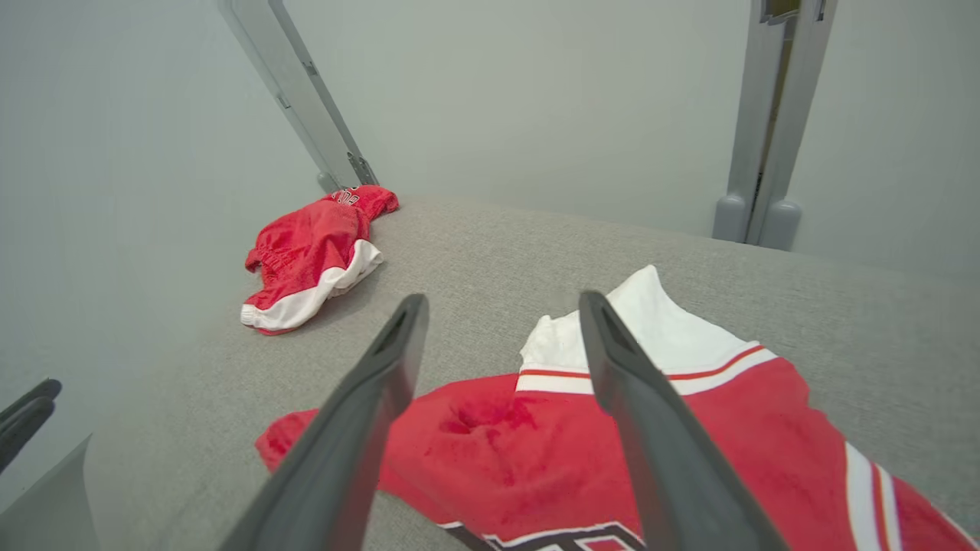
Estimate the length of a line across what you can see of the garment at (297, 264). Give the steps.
Real size ~ 23.7 cm
Edge pixels: (242, 305), (394, 194)
Size in pixels = sqrt((394 - 242)**2 + (305 - 194)**2) = 188 px
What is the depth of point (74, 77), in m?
0.658
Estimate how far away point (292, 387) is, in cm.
33.3
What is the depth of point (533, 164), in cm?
75.0
